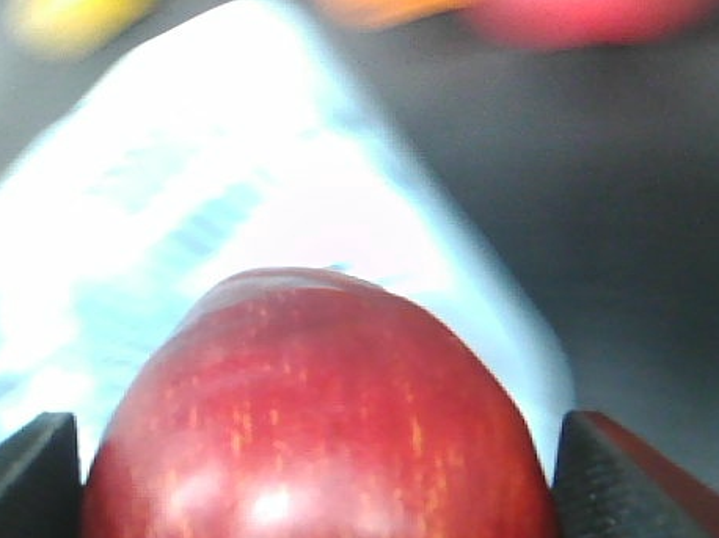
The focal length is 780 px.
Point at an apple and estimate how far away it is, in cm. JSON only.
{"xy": [317, 494], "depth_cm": 9.6}
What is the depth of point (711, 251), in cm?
29.3
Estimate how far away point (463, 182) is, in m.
0.37
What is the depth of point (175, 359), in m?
0.12
